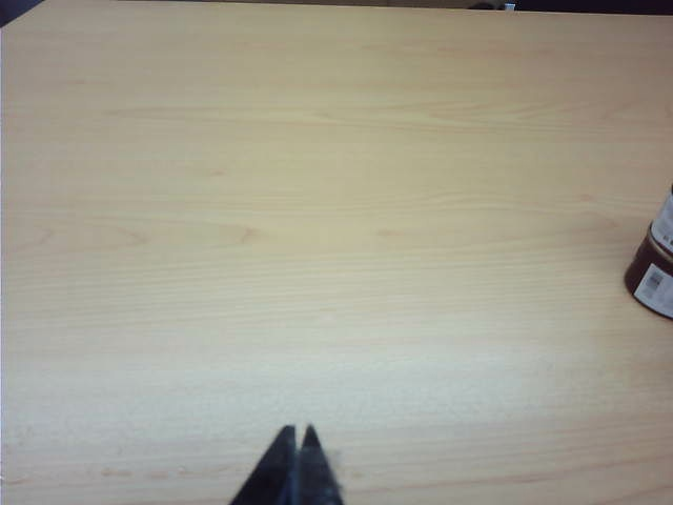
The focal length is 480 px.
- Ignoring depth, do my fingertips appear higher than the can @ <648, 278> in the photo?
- no
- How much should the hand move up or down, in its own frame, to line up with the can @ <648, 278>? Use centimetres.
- down by 6.6 centimetres
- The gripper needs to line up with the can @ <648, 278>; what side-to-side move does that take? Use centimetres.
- right by 18.1 centimetres
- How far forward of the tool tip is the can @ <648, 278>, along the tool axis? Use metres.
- 0.170 metres
